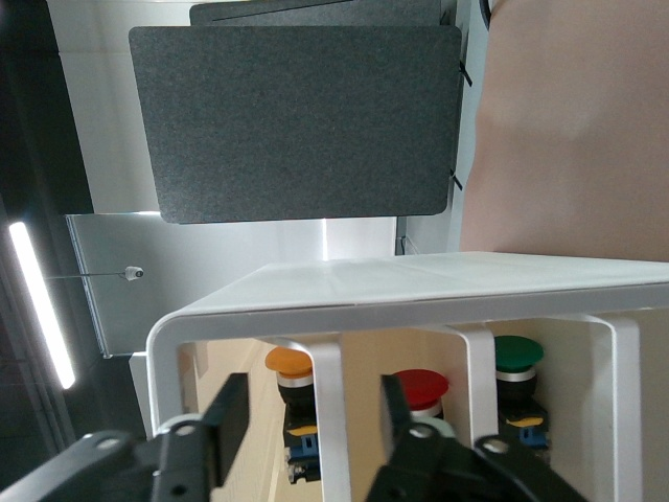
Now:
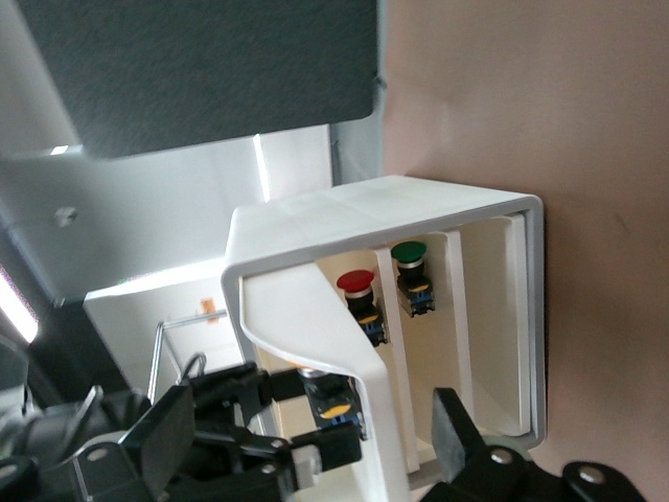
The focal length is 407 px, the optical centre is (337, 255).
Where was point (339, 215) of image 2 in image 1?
[400, 275]
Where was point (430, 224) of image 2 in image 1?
[580, 297]
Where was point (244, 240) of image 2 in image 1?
[240, 288]
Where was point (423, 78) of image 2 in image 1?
[534, 123]
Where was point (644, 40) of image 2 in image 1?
out of view
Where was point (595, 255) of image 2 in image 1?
out of view
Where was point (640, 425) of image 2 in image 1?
out of view
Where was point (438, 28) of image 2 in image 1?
[566, 51]
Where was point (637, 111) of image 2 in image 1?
out of view
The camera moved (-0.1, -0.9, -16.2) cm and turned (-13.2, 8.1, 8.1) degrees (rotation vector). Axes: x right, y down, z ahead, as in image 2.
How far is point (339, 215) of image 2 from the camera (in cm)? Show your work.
Match in image 1: (400, 275)
Lens distortion: small
With the camera's turn undone = (400, 275) rotated by (13.2, -8.1, -8.1) degrees = (338, 176)
Disparity in y = 176 - 215 = -39 px
Pixels from centre = 176 - 255 = -79 px
Depth = (focal length * move down - pixels from centre * move ahead) / disparity = (407 * (-0.9) - (-79) * (-16.2)) / (-39) = (-366.3 - 1279.8) / (-39) = -1646.1 / (-39) = 42.2 cm
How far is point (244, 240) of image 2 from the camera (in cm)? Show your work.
Match in image 1: (240, 288)
Lens distortion: small
With the camera's turn undone = (240, 288) rotated by (13.2, -8.1, -8.1) degrees = (175, 212)
Disparity in x = 175 - 244 = -69 px
Pixels from centre = 175 - 337 = -162 px
Depth = (focal length * move right - pixels from centre * move ahead) / disparity = (407 * (-0.1) - (-162) * (-16.2)) / (-69) = (-40.7 - 2624.4) / (-69) = -2665.1 / (-69) = 38.6 cm
